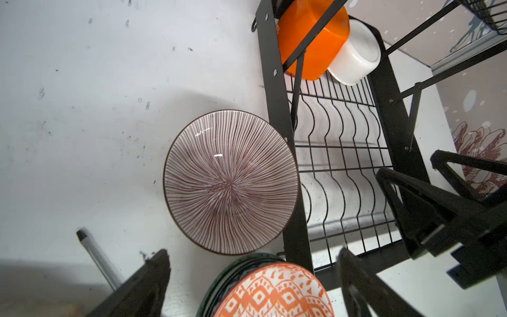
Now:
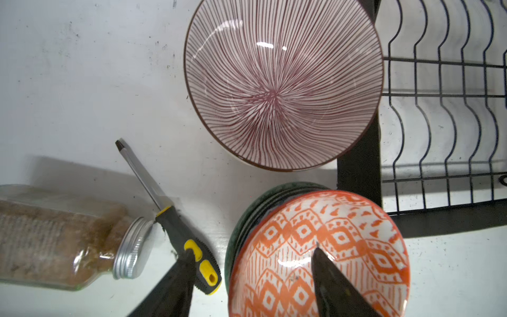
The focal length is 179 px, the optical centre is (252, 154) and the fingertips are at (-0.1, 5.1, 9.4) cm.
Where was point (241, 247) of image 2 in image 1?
out of view
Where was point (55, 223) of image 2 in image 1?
out of view
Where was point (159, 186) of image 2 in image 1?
[119, 272]
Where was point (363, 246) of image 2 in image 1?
[305, 303]
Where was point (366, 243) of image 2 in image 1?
[306, 299]
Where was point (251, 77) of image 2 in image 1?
[212, 171]
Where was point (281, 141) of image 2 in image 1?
[236, 222]
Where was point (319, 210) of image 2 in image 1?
[270, 276]
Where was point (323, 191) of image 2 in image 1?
[268, 264]
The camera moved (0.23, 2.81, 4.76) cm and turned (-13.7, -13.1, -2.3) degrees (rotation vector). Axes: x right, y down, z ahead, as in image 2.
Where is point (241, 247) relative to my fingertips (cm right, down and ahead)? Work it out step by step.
Match in image 1: out of view, so can't triangulate
Estimated depth ≈ 11.6 cm
Right of the camera ≈ -0.7 cm
Down from the camera ≈ 5.6 cm
Offset = (right, down, depth) − fingertips = (-0.7, 5.6, 11.6) − (-0.1, 5.1, 9.4) = (-0.6, 0.5, 2.2) cm
Would closing now pinch that exact spot? no
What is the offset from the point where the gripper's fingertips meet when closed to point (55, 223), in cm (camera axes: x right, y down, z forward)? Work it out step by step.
Match in image 1: out of view, so can't triangulate
Estimated depth ≈ 11.8 cm
Right of the camera ≈ -13.1 cm
Down from the camera ≈ 4.2 cm
Offset = (right, down, depth) − fingertips = (-13.1, 4.2, 11.8) − (-0.1, 5.1, 9.4) = (-13.0, -0.9, 2.4) cm
Would closing now pinch that exact spot? no
